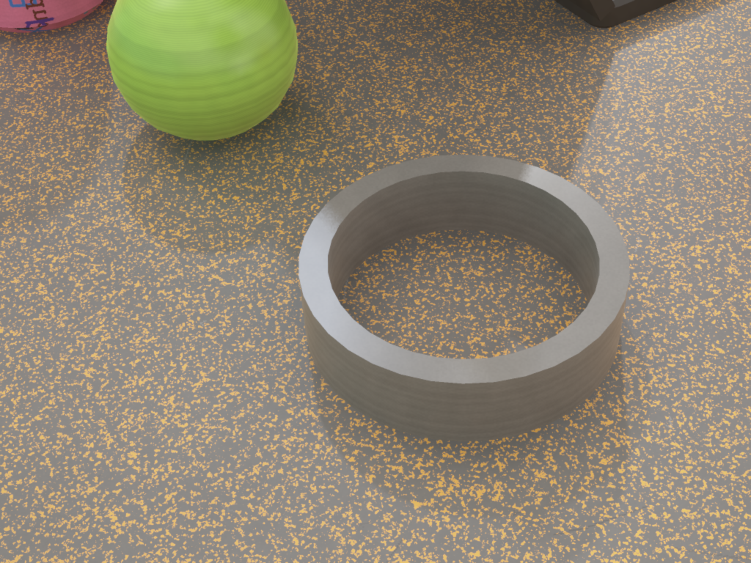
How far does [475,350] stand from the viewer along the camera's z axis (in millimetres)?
323

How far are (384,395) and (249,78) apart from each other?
4.93 inches

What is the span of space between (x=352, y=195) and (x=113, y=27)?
103 millimetres

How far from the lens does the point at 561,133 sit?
392mm

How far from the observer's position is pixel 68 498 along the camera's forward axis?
11.47 inches

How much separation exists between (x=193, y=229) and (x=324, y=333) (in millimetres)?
85

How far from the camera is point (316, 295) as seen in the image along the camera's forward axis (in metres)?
0.307

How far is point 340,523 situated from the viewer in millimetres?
283

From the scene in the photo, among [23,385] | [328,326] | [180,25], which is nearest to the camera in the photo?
[328,326]

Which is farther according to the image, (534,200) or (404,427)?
(534,200)

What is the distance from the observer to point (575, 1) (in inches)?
17.14

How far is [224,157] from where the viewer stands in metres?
0.390

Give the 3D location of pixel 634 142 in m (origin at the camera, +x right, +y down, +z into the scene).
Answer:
(0.089, -0.048, 0.387)

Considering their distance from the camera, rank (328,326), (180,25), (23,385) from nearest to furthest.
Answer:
(328,326)
(23,385)
(180,25)

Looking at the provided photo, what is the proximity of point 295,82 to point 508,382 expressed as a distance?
0.594 feet

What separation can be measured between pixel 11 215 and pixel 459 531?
189 millimetres

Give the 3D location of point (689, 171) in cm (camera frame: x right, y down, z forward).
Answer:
(10.5, -3.7, 37.5)

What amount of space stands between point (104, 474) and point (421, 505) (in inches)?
3.31

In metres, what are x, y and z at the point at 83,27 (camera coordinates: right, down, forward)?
(-0.118, -0.103, 0.454)

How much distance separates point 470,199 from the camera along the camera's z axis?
1.147ft

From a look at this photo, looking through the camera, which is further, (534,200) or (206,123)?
(206,123)

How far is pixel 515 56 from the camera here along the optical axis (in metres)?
0.428

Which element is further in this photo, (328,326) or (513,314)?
(513,314)
